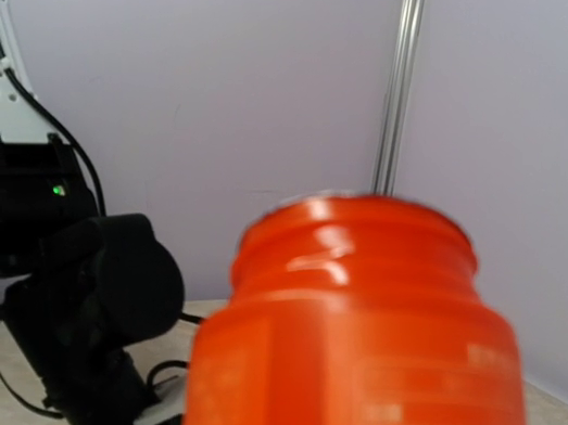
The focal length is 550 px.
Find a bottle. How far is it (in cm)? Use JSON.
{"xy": [355, 383], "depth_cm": 6.0}
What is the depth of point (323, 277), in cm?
6.7
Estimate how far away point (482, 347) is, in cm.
6.8
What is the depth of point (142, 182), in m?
0.825
